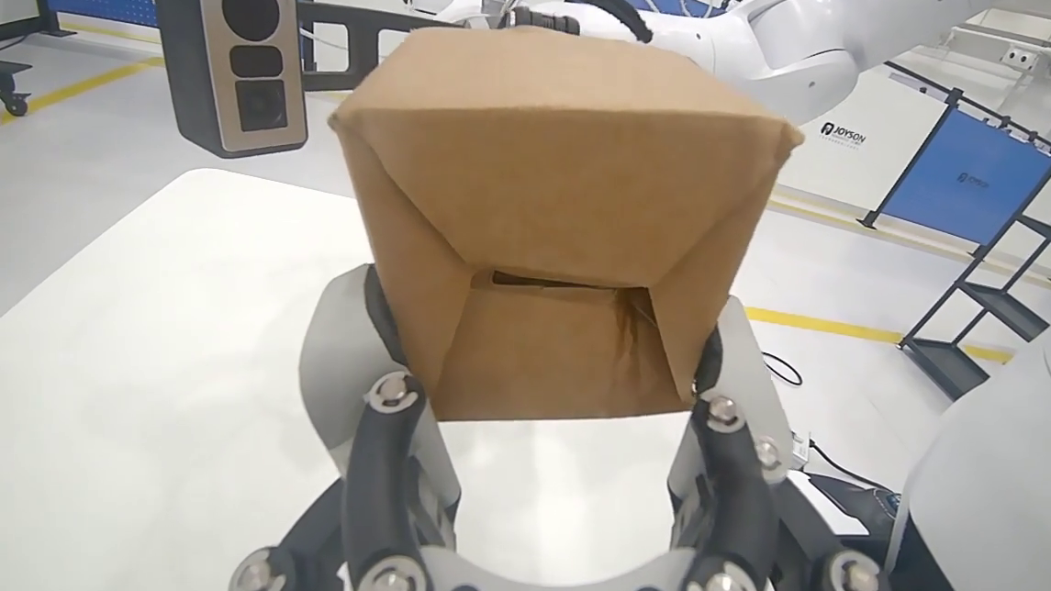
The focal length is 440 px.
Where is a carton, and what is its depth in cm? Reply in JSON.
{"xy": [561, 173], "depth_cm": 7.6}
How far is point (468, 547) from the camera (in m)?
0.282
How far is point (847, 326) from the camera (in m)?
2.021
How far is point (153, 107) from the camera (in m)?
1.853
